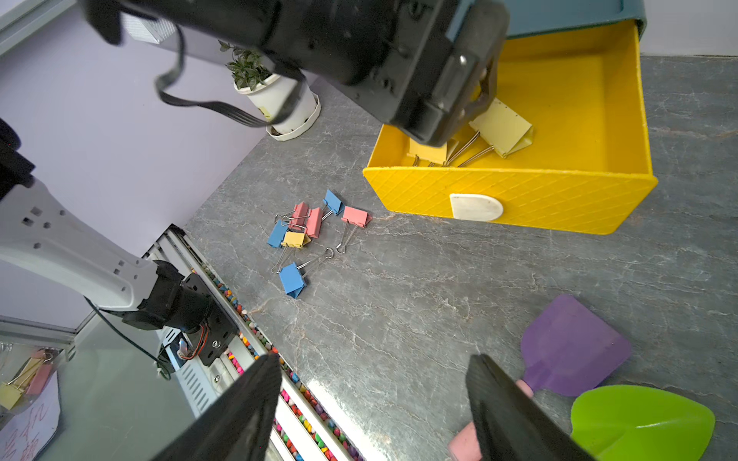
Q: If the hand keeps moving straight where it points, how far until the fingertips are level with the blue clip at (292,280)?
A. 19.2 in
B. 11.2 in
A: B
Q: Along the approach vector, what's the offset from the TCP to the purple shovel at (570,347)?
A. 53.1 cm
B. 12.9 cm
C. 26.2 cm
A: B
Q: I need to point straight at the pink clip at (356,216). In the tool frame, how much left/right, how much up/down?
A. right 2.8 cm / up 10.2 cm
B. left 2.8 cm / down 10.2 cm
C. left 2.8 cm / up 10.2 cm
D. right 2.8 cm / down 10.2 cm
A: B
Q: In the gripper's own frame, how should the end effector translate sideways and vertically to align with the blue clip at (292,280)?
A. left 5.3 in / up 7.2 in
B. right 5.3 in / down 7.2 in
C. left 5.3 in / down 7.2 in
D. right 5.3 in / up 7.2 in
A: C
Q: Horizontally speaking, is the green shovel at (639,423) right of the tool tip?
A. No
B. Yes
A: B
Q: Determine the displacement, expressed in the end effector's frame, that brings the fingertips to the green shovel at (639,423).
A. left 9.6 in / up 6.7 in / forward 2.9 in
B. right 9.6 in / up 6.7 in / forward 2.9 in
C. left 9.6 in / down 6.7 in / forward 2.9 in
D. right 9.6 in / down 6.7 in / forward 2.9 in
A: D
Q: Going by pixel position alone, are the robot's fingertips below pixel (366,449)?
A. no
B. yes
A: A
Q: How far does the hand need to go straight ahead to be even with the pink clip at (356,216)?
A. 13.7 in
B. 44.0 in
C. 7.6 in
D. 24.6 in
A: A
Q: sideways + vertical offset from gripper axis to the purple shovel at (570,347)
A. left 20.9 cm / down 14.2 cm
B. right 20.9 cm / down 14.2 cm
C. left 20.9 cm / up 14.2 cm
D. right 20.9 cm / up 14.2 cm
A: B
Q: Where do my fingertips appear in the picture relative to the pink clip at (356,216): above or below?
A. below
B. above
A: A
